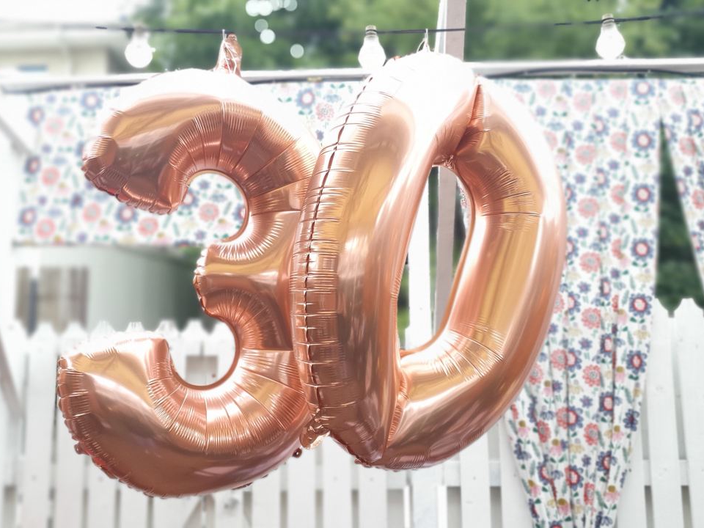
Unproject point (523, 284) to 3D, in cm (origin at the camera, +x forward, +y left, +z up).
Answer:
(88, -21, -3)

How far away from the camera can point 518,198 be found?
0.92m

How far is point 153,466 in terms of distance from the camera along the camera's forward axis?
33.7 inches

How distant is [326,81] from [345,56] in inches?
168

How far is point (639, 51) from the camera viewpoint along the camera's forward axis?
20.0ft

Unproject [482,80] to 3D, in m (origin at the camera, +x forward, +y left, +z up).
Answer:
(0.96, -0.18, 0.25)

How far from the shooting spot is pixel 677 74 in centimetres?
272

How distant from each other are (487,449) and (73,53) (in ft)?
17.9

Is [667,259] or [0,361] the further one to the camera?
[667,259]

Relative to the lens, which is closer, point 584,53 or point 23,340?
point 23,340

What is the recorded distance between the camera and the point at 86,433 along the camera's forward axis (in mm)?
846

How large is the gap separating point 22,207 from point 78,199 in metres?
0.24

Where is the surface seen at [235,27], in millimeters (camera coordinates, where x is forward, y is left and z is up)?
(6994, 1187, 2398)

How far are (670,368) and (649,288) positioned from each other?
0.32 meters

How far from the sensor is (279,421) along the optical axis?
0.91 meters

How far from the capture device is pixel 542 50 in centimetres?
611

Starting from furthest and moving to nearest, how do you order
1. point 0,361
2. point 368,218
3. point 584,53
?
point 584,53 > point 0,361 > point 368,218

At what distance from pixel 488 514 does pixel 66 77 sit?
2442 millimetres

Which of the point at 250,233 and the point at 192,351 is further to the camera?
the point at 192,351

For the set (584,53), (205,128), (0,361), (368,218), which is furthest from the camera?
(584,53)

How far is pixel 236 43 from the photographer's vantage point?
1.12 meters

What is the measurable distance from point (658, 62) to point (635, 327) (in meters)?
0.96

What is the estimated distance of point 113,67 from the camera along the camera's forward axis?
21.4 feet
